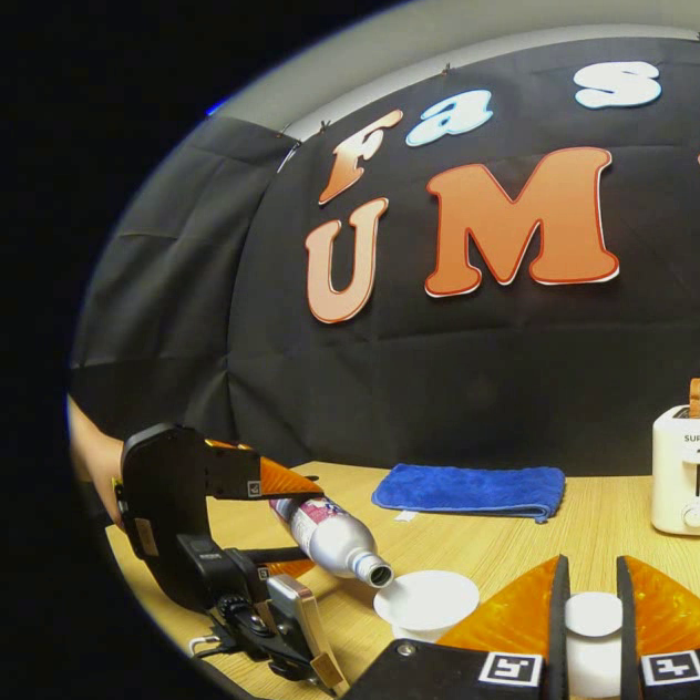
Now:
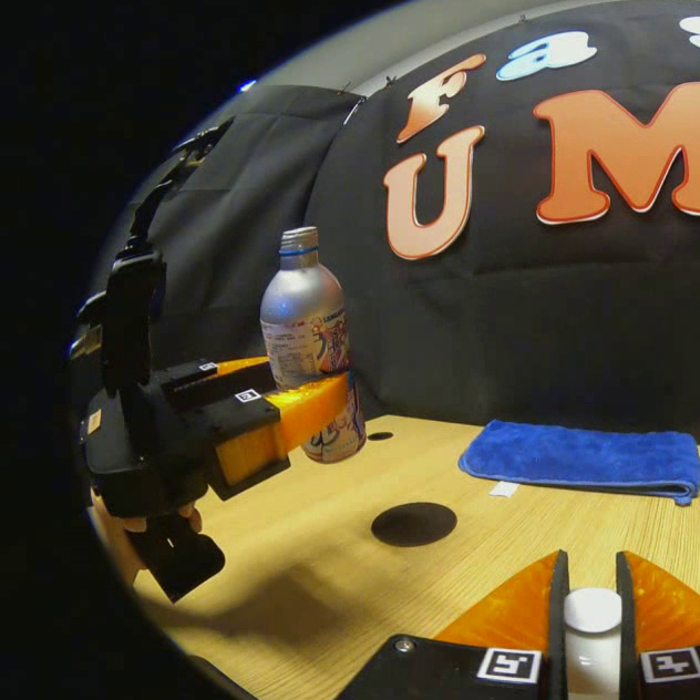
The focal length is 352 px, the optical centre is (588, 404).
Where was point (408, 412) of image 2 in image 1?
[330, 458]
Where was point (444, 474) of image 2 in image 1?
[360, 507]
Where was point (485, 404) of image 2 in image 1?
[394, 450]
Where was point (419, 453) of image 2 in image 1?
[339, 492]
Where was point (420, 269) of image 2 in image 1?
[335, 332]
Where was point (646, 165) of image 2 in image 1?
[510, 240]
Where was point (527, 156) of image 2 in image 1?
[422, 229]
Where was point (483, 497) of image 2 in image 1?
[389, 523]
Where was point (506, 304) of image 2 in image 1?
[403, 364]
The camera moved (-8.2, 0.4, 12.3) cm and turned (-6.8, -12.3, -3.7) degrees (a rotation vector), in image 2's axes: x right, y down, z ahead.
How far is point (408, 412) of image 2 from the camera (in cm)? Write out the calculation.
Same point in image 1: (330, 458)
Lens distortion: too large to triangulate
Depth by eye: about 76.8 cm
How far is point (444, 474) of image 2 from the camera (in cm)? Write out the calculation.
Same point in image 1: (360, 507)
Lens distortion: too large to triangulate
Depth by eye: about 47.2 cm
